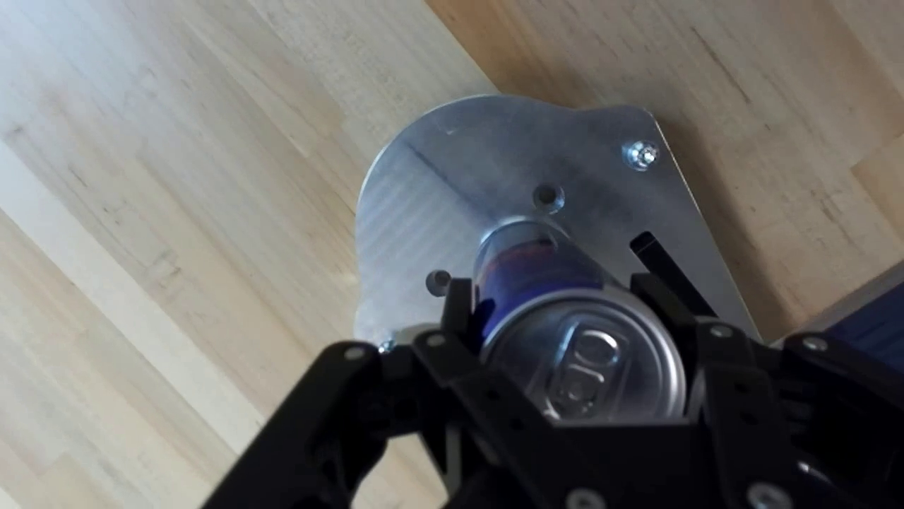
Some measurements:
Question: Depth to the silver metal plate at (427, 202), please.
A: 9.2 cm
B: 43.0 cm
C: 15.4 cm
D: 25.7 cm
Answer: D

